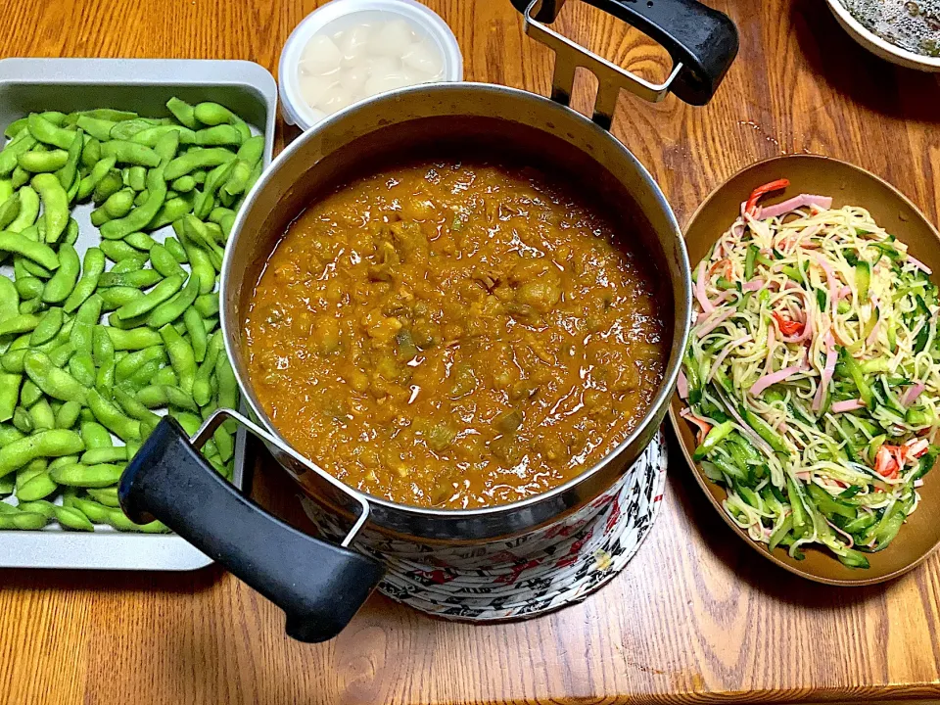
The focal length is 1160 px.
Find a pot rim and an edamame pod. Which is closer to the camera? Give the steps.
Pot rim: at (598, 136), depth ≈ 58.9 cm
Edamame pod: at (87, 475), depth ≈ 67.7 cm
Comparison: 58.9 < 67.7
Closer to the camera: pot rim
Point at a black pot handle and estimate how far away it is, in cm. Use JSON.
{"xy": [246, 533], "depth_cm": 49.0}
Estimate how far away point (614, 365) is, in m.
0.60
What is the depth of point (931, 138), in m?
0.80
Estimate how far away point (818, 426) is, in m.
0.73
